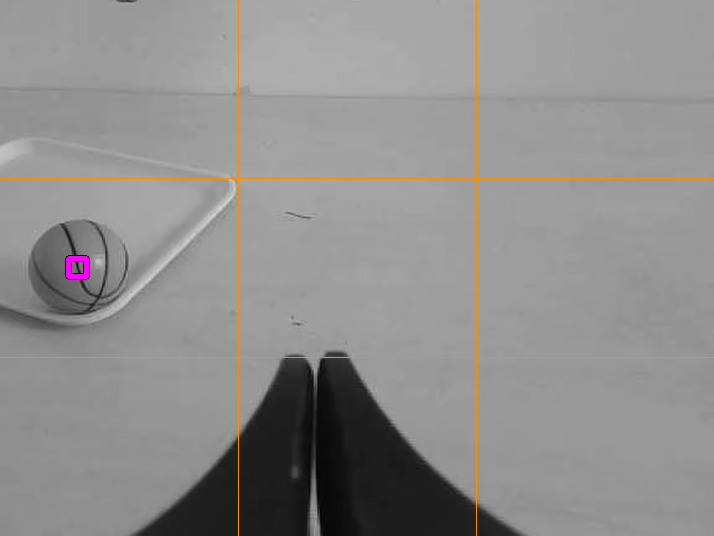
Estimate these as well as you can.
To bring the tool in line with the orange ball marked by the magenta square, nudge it left.
